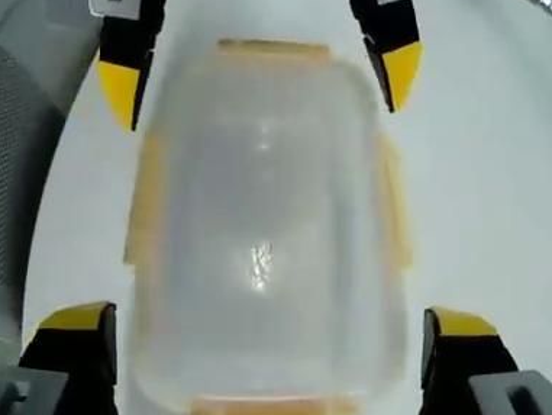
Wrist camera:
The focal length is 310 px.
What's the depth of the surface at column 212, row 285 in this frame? 18.1 cm.
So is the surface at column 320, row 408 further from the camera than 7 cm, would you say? Yep.
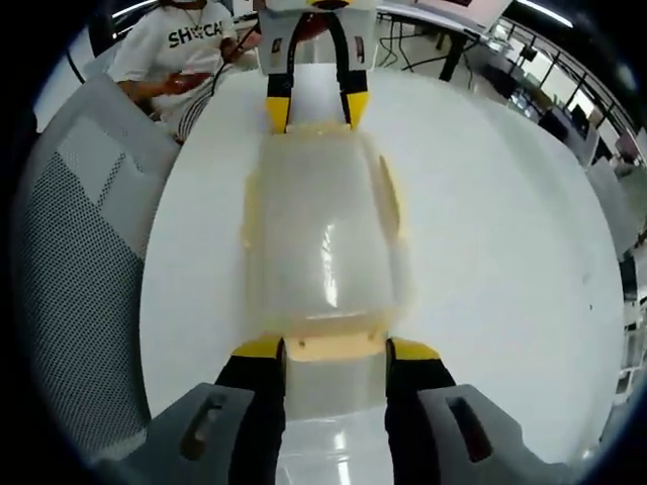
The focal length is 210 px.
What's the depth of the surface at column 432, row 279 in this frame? 14.8 cm.
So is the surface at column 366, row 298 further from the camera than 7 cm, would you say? Yep.
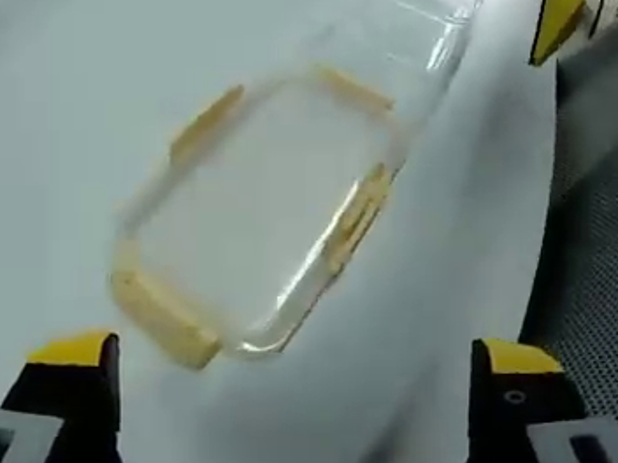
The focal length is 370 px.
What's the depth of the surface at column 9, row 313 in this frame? 15.9 cm.
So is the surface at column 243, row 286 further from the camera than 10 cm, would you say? Yep.
